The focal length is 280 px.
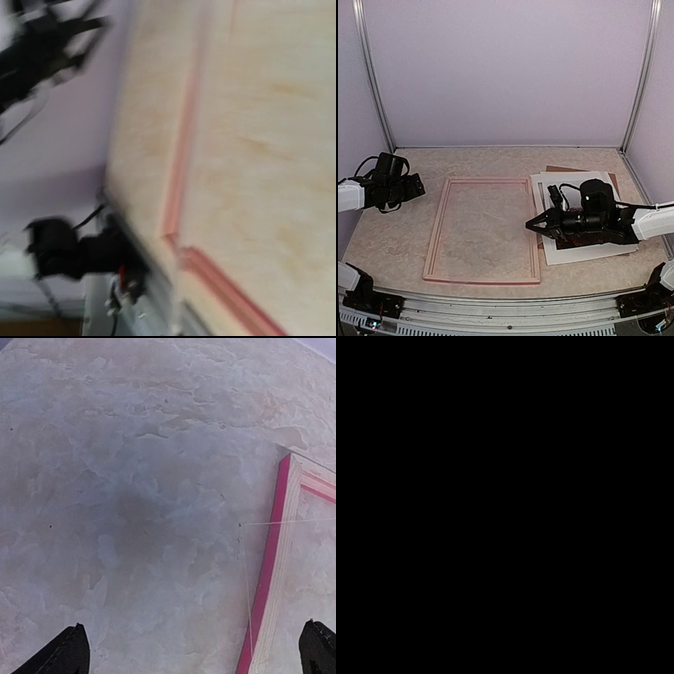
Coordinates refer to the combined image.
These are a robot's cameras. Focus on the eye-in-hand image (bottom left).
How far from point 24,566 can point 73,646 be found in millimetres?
125

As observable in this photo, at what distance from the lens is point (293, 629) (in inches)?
8.21

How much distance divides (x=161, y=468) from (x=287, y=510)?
0.393 feet

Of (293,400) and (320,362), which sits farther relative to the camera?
(320,362)

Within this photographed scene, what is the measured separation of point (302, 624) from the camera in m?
0.211

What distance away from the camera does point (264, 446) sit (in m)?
0.258

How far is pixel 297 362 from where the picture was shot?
0.315 metres

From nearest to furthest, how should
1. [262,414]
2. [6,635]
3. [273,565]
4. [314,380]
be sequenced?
[6,635] → [273,565] → [262,414] → [314,380]

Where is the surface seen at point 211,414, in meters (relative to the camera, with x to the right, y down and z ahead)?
(0.041, -0.087, 0.258)

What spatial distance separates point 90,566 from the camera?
7.77 inches

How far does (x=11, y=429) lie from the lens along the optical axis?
0.711ft

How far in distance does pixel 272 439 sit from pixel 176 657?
0.717 feet

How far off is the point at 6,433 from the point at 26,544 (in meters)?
0.101

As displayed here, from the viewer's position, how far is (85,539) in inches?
7.97

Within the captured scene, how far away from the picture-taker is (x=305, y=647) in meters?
0.086

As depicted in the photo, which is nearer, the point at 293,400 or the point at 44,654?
the point at 44,654

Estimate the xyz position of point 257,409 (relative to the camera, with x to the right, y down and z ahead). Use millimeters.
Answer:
(92, -100, 272)
